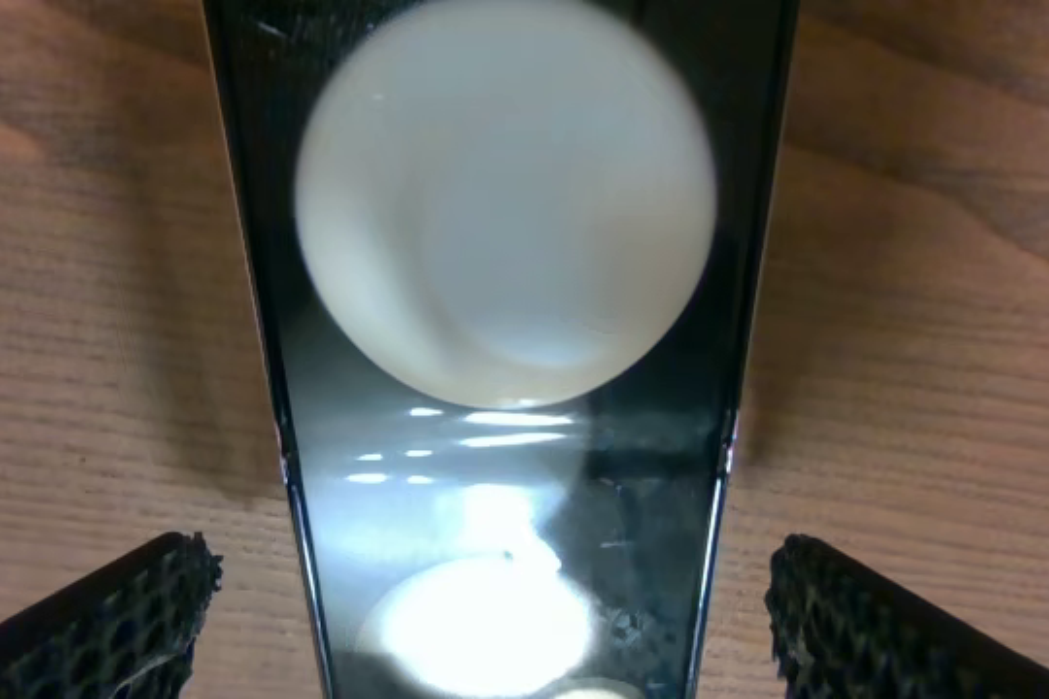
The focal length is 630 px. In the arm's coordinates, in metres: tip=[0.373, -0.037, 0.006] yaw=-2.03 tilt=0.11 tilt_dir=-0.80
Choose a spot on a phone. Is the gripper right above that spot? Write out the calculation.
Phone: pixel (509, 531)
Where the gripper would land: (486, 518)
Error right in the picture ≈ 0.004 m
Error up in the picture ≈ -0.002 m
Picture right, in the arm's axes = (cos(yaw), sin(yaw)) = (cos(-2.03), sin(-2.03)) = (-0.443, -0.896)
Picture up, in the arm's axes = (-sin(yaw), cos(yaw)) = (0.896, -0.443)
Move = error right × picture right + error up × picture up = 0.004 × (-0.443, -0.896) + (-0.002) × (0.896, -0.443) = (-0.004, -0.003) m
New position = tip + move = (0.373, -0.037) + (-0.004, -0.003) = (0.369, -0.040) m
Distance to move = √((-0.004)² + (-0.003)²) = 0.005 m
Lined up (within 0.02 m)? 0.005 < 0.02, so yes
